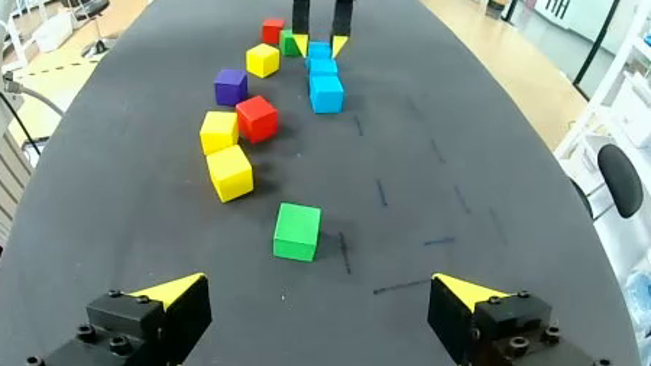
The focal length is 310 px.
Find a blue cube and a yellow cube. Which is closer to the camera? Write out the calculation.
Blue cube: pixel (326, 91), depth ≈ 31.8 cm
Yellow cube: pixel (229, 167), depth ≈ 23.4 cm
Depths: 23.4 < 31.8
Closer: yellow cube
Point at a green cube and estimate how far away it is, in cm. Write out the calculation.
Pixel: (297, 222)
Edge pixels: (292, 258), (301, 205)
Size in the image = √((301 − 292)² + (258 − 205)²) = 54 px
Physical size ≈ 4.0 cm
Distance from the camera = focal length × physical size / size in the image = 310 × 4.0 / 54 = 23.0 cm
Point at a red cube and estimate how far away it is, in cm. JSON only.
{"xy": [258, 117], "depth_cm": 27.7}
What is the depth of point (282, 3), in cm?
56.2
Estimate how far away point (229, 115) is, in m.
0.272
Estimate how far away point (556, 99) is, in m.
2.165
